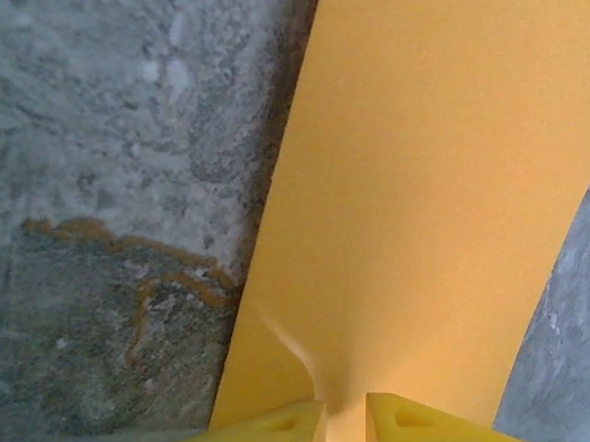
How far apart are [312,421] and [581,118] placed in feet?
0.28

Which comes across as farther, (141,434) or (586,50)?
(586,50)

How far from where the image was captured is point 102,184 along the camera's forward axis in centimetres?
5.3

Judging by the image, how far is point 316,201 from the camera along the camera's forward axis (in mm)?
71

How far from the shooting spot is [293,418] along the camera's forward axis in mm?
79

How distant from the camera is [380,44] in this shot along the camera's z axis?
0.07 m

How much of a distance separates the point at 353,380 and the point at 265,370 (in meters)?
0.02

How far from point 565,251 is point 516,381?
43mm

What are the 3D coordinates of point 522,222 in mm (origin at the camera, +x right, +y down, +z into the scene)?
(50, 0, 111)

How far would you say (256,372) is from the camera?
7.7 cm

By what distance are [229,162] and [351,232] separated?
0.03 m

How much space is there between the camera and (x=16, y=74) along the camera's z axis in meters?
0.04

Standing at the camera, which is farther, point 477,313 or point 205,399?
point 477,313

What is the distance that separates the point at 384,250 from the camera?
0.09m

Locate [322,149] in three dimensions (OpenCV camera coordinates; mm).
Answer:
(4, -9, 69)

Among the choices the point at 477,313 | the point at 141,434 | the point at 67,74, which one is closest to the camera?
the point at 67,74

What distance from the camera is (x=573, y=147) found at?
0.11 meters

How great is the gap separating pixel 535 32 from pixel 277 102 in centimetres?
5.4

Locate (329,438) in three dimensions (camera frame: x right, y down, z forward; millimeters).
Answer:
(6, 40, 95)

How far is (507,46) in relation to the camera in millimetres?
84

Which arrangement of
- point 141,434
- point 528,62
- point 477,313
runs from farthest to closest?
point 477,313
point 528,62
point 141,434

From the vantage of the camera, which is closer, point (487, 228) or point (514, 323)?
point (487, 228)

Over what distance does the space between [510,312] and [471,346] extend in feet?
0.05
